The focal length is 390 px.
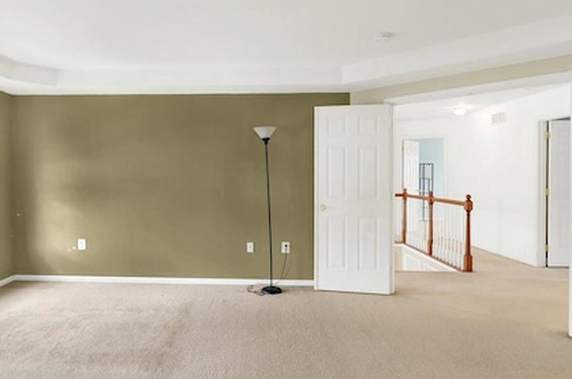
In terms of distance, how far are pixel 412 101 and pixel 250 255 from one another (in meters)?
2.58

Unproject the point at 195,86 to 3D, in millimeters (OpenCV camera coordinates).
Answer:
(-1039, -1172, 4281)

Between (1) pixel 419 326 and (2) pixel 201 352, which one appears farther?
(1) pixel 419 326

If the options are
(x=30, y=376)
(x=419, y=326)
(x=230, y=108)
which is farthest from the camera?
(x=230, y=108)

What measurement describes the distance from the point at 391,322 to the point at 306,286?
1.24 metres

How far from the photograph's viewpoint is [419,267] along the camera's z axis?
22.7 feet

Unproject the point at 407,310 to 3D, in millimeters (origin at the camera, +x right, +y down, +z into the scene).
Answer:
(1151, 1174, 3981)

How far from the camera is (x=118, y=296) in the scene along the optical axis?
404 cm

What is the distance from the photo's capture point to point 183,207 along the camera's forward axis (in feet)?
15.1

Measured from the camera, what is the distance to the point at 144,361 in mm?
2646

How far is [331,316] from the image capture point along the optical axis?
371 cm

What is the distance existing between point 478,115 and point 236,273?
211 inches

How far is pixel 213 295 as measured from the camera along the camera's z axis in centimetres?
424

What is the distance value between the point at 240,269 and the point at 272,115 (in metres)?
1.91

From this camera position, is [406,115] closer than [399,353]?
No

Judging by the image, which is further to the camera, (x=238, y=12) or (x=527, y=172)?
(x=527, y=172)

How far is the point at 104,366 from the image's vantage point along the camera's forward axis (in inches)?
101

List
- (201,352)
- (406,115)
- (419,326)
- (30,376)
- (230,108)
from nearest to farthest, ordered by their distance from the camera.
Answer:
(30,376), (201,352), (419,326), (230,108), (406,115)

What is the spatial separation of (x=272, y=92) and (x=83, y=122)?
2318 mm

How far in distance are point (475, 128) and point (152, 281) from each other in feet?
20.3

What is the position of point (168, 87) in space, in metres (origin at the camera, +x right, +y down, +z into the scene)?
(-1.36, -1.17, 4.29)

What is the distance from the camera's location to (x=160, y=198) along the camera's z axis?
458 centimetres

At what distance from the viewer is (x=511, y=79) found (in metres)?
3.82
